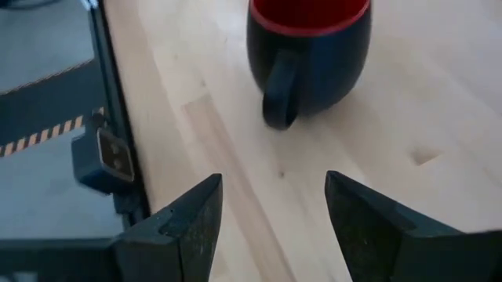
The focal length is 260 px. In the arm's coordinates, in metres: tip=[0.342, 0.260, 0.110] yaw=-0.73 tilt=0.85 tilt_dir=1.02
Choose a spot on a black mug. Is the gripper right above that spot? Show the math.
Black mug: at (309, 34)
Where the gripper would land: (292, 227)
Error right in the image ≈ 0.024 m
Error up in the image ≈ 0.111 m
Image right, in the arm's axes = (cos(yaw), sin(yaw)) = (cos(-0.73), sin(-0.73)) = (0.745, -0.667)
Image up, in the arm's axes = (-sin(yaw), cos(yaw)) = (0.667, 0.745)
Move = error right × image right + error up × image up = 0.024 × (0.745, -0.667) + 0.111 × (0.667, 0.745) = (0.092, 0.067) m
New position = tip + move = (0.342, 0.260) + (0.092, 0.067) = (0.434, 0.327) m
Distance to move = √(0.092² + 0.067²) = 0.114 m
Lined up (within 0.02 m)? 0.114 ≥ 0.02, so no
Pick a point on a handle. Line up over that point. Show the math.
Handle: at (279, 101)
Where the gripper would land: (292, 227)
Error right in the image ≈ 0.000 m
Error up in the image ≈ 0.075 m
Image right, in the arm's axes = (cos(yaw), sin(yaw)) = (cos(-0.73), sin(-0.73)) = (0.745, -0.667)
Image up, in the arm's axes = (-sin(yaw), cos(yaw)) = (0.667, 0.745)
Move = error right × image right + error up × image up = 0.000 × (0.745, -0.667) + 0.075 × (0.667, 0.745) = (0.050, 0.056) m
New position = tip + move = (0.342, 0.260) + (0.050, 0.056) = (0.392, 0.316) m
Distance to move = √(0.050² + 0.056²) = 0.075 m
Lined up before moving (within 0.02 m)? 0.075 ≥ 0.02, so no
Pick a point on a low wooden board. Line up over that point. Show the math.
Low wooden board: at (409, 136)
Where the gripper would land: (292, 227)
Error right in the image ≈ 0.114 m
Error up in the image ≈ 0.080 m
Image right, in the arm's axes = (cos(yaw), sin(yaw)) = (cos(-0.73), sin(-0.73)) = (0.745, -0.667)
Image up, in the arm's axes = (-sin(yaw), cos(yaw)) = (0.667, 0.745)
Move = error right × image right + error up × image up = 0.114 × (0.745, -0.667) + 0.080 × (0.667, 0.745) = (0.138, -0.016) m
New position = tip + move = (0.342, 0.260) + (0.138, -0.016) = (0.480, 0.244) m
Distance to move = √(0.138² + (-0.016)²) = 0.139 m
Lined up before moving (within 0.02 m)? 0.139 ≥ 0.02, so no
